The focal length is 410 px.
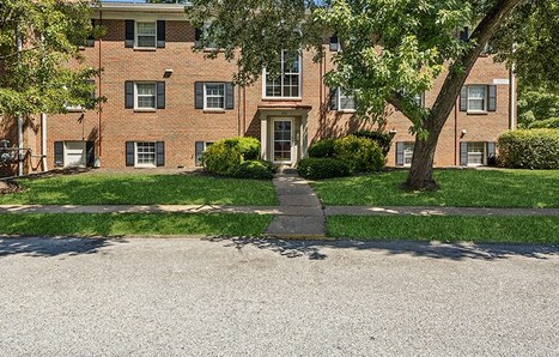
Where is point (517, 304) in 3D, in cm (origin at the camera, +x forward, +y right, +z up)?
(437, 249, -131)

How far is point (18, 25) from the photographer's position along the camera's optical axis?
34.1 feet

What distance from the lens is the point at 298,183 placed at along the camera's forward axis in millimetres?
13532

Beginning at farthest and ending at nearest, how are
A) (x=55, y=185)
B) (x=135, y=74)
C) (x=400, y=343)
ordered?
(x=135, y=74)
(x=55, y=185)
(x=400, y=343)

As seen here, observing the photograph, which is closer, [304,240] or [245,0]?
[304,240]

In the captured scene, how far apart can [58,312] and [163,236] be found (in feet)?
11.1

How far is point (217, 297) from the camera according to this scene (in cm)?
455

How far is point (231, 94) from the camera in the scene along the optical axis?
731 inches

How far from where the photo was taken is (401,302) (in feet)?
14.5

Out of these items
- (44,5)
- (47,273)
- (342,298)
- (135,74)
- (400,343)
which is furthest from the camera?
(135,74)

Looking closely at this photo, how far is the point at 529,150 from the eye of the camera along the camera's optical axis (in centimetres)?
1730

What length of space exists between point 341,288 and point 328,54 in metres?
15.9

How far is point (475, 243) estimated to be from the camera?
7.09 metres

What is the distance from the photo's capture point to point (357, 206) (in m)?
9.82

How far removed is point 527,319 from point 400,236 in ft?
11.1

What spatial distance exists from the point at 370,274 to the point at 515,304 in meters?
1.62

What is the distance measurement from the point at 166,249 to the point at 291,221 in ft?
9.12

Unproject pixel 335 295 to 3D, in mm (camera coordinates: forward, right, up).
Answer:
(4632, 627, -1292)

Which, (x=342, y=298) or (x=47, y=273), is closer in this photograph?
(x=342, y=298)

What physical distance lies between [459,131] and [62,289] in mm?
18922

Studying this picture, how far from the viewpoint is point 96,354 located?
3332 mm

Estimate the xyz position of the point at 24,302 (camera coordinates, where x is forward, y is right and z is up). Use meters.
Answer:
(4.41, -2.71, -1.31)

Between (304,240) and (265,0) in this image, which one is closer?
(304,240)
